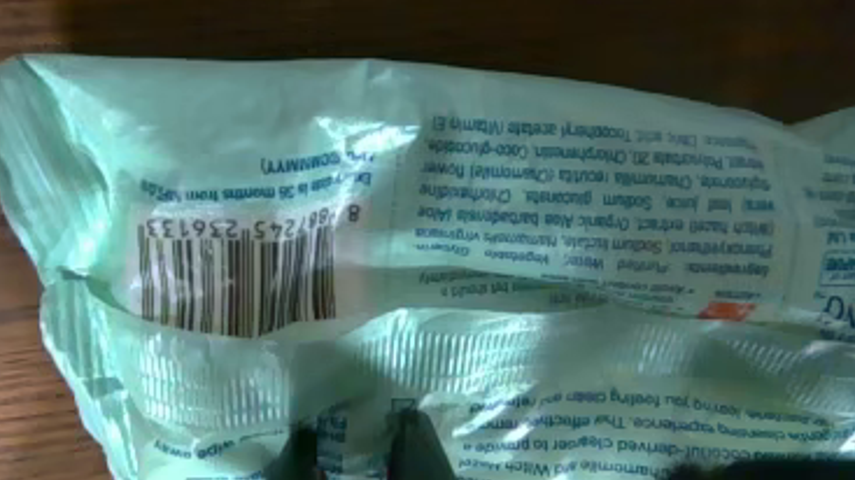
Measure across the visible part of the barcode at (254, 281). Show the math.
Real size ≈ 2.2 cm
Edge pixels: (137, 280), (333, 282)
Apparent size = √((333 - 137)² + (282 - 280)²) = 196 px
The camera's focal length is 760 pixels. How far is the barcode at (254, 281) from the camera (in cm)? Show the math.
Distance from the camera = focal length · real size / apparent size = 760 · 2.2 / 196 = 8.5 cm
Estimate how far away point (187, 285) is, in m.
0.084
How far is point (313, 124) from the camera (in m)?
0.081
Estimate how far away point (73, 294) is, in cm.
8.8
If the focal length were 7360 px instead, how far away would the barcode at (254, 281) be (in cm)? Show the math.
Distance from the camera = focal length · real size / apparent size = 7360 · 2.2 / 196 = 82.6 cm
